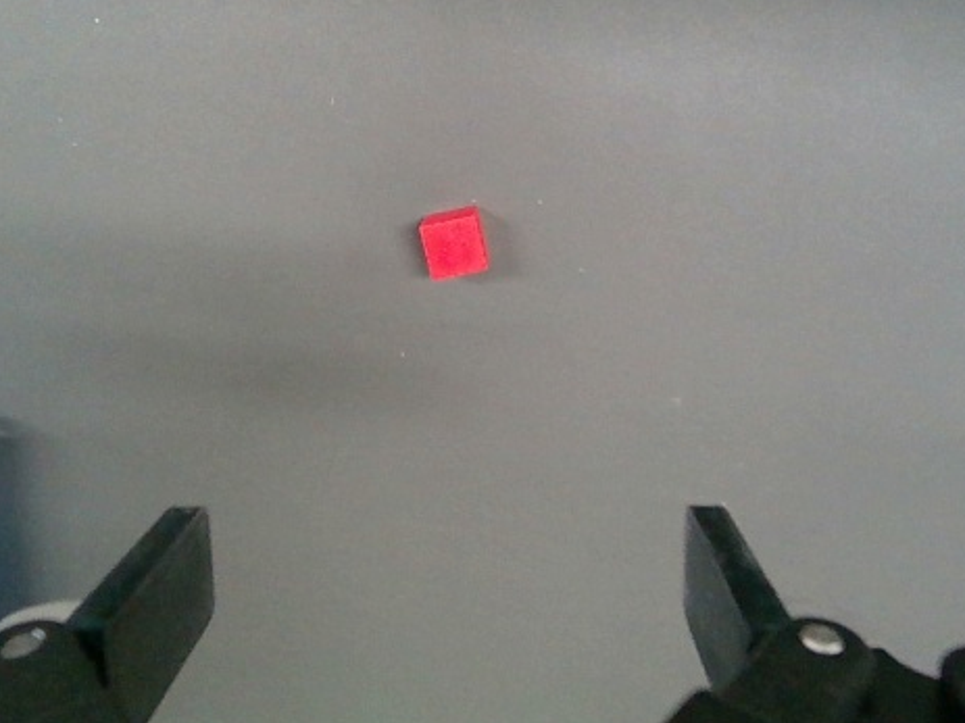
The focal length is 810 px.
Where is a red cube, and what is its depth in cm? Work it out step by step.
Position in the image: (453, 236)
Opposite edges: (447, 210), (460, 276)
Size in the image = sqrt((460 - 447)^2 + (276 - 210)^2) = 67 px
Real size: about 4.3 cm
Distance = focal length * real size / size in the image = 810 * 4.3 / 67 = 52.0 cm
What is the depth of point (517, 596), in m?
0.585
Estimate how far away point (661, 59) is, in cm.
51.2
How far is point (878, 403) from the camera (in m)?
0.553
